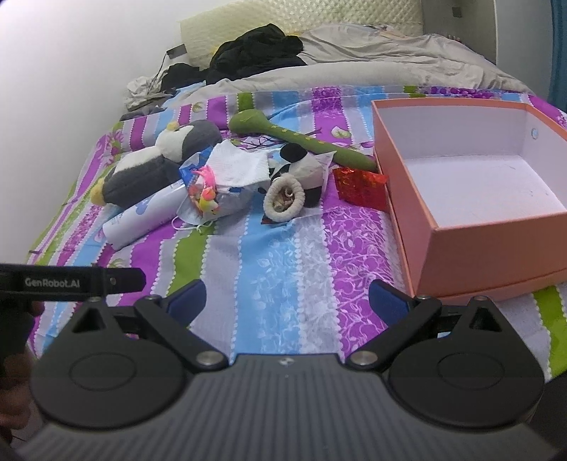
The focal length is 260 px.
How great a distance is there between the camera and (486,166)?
1.233 feet

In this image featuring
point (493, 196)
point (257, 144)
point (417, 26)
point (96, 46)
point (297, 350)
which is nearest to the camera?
point (297, 350)

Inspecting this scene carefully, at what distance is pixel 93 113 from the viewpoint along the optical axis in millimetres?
1228

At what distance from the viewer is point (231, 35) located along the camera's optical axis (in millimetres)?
1567

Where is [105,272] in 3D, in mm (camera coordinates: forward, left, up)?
(144, 123, -36)

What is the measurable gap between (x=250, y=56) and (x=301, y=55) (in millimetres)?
215

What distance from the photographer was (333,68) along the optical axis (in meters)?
0.673

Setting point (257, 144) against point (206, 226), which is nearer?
point (206, 226)

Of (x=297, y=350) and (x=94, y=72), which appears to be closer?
(x=297, y=350)

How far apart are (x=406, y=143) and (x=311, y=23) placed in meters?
1.669

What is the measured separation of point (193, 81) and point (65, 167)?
104.6 cm

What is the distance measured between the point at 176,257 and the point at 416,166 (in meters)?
0.420

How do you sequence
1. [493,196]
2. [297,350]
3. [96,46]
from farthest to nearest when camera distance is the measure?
[96,46] → [493,196] → [297,350]

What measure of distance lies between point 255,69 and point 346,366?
1.101 metres

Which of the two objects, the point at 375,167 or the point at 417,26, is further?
the point at 417,26

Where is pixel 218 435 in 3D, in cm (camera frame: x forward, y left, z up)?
(3.3, 1.2, -3.8)

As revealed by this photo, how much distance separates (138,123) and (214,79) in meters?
0.393

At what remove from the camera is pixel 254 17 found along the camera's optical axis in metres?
1.483

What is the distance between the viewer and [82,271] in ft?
0.403

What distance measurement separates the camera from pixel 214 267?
34.3cm

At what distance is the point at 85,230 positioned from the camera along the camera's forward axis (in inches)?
20.21

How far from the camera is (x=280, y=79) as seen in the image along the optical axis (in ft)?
2.315

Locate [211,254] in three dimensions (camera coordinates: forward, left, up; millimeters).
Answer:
(361, 110, -50)
